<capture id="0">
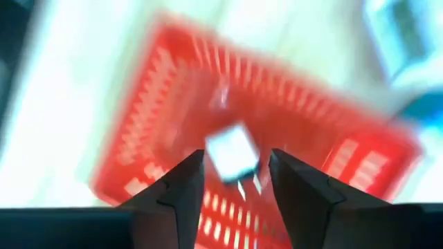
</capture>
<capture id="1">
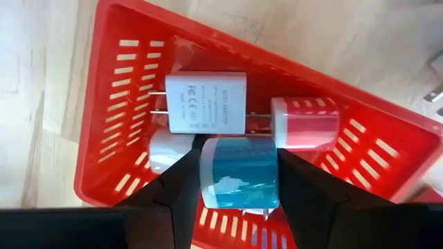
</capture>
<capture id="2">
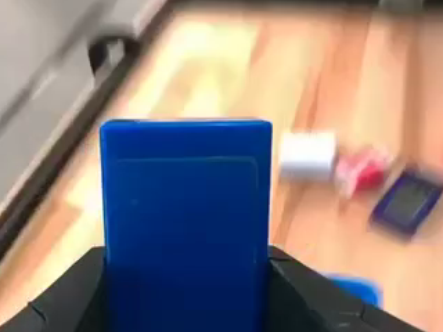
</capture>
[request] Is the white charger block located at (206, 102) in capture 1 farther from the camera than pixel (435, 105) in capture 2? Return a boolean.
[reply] False
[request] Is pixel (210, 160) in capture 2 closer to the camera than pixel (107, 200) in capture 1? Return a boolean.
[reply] True
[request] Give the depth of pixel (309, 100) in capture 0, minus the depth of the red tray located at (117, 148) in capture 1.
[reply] 1.3 inches
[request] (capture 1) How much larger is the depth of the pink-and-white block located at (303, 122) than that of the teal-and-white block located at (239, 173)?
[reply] 0.9 inches
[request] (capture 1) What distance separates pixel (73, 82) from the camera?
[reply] 6.8 inches
